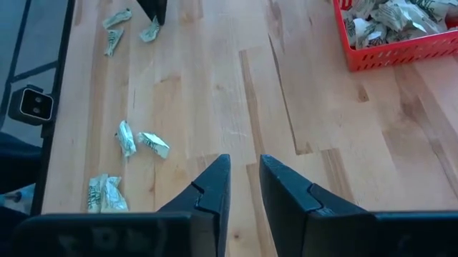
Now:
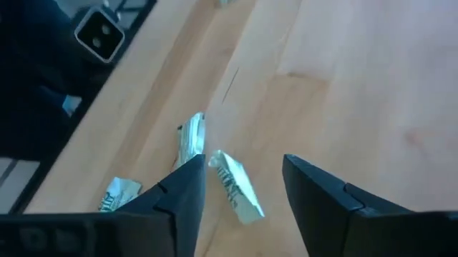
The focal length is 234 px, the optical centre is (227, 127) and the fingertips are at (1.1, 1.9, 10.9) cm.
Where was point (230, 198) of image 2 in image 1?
[153, 149]
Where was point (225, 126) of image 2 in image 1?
[139, 120]
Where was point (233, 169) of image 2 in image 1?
[150, 137]
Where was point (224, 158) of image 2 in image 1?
[144, 135]
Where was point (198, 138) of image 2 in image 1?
[128, 133]
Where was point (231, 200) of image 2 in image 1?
[154, 150]
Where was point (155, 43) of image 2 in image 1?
[77, 95]
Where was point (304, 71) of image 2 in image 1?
[167, 75]
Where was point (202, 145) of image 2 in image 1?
[131, 135]
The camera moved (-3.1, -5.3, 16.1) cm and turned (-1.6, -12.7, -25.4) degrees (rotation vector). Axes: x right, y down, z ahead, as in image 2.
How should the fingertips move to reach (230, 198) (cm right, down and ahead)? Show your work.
Same point in image 1: (153, 149)
Lens distortion: small
Without the rotation = (153, 149) rotated by (1.6, 12.7, 25.4) degrees = (205, 120)
Disparity in y = 120 - 198 = -78 px
Pixels from centre = 120 - 127 = -7 px
Depth = (focal length × move down - pixels from centre × move ahead) / disparity = (234 × (-5.3) - (-7) × 16.1) / (-78) = (-1240.2 - (-112.7)) / (-78) = -1127.5 / (-78) = 14.5 cm
Right of the camera = (x - centre x) × depth / focal length = (230 - 227) × 14.5 / 234 = 0.2 cm
Down from the camera = (y - centre y) × depth / focal length = (198 - 127) × 14.5 / 234 = 4.4 cm
From the fingertips = (right, down, depth) - fingertips = (0.2, 4.4, 14.5) - (1.1, 1.9, 10.9) = (-0.9, 2.5, 3.6) cm
Between the fingers? no
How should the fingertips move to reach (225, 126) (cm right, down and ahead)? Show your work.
Same point in image 1: (139, 120)
Lens distortion: small
Without the rotation = (139, 120) rotated by (1.6, 12.7, 25.4) degrees = (205, 90)
Disparity in y = 90 - 126 = -36 px
Pixels from centre = 90 - 127 = -37 px
Depth = (focal length × move down - pixels from centre × move ahead) / disparity = (234 × (-5.3) - (-37) × 16.1) / (-36) = (-1240.2 - (-595.7)) / (-36) = -644.5 / (-36) = 17.9 cm
Right of the camera = (x - centre x) × depth / focal length = (225 - 227) × 17.9 / 234 = -0.2 cm
Down from the camera = (y - centre y) × depth / focal length = (126 - 127) × 17.9 / 234 = -0.1 cm
From the fingertips = (right, down, depth) - fingertips = (-0.2, -0.1, 17.9) - (1.1, 1.9, 10.9) = (-1.3, -2.0, 7.0) cm
Between the fingers? no
